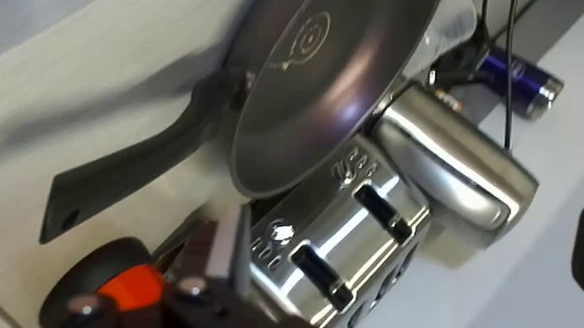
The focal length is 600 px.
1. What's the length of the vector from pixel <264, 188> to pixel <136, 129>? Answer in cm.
15.3cm
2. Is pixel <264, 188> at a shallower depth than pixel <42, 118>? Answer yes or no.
No
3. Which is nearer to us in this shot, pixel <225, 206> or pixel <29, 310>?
Pixel <29, 310>
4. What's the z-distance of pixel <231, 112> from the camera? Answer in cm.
45.7cm
